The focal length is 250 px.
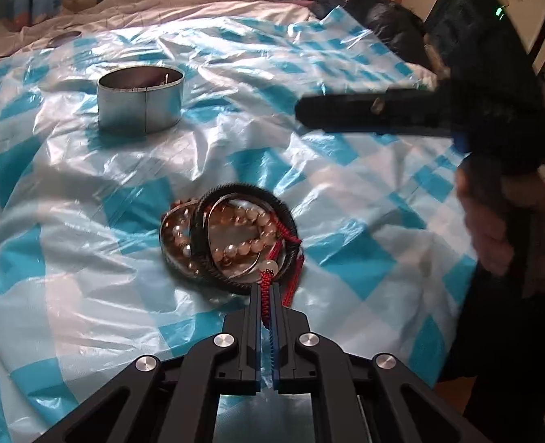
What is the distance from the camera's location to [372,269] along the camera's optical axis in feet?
0.558

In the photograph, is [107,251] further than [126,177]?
No

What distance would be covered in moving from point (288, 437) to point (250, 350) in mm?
69

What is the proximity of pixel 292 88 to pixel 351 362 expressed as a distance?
1.178ft

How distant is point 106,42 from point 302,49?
540 mm

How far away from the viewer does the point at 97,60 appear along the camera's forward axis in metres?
0.285

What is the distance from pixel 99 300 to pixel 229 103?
0.245 m

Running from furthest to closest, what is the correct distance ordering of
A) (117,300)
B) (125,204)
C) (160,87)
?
(160,87), (125,204), (117,300)

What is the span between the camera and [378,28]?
2.239 ft

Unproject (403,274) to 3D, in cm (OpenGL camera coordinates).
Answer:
(10.1, -4.0, -17.2)

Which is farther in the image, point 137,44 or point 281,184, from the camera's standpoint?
point 137,44

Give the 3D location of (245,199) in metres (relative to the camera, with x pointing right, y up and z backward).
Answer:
(-0.018, 0.015, -0.165)

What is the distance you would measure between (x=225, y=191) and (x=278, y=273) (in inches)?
2.42

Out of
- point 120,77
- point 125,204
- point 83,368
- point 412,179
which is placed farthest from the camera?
point 412,179

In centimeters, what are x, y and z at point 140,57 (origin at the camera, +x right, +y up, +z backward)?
(-22.3, 28.5, -31.9)

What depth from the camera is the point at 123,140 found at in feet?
0.645

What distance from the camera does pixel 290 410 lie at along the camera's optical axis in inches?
3.89

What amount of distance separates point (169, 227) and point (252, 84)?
0.256 m

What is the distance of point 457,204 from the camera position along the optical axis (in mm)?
282

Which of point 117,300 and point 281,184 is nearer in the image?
point 117,300

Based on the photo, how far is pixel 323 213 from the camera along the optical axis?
0.204 metres

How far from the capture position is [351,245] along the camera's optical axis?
0.597 feet

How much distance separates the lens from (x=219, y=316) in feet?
0.433
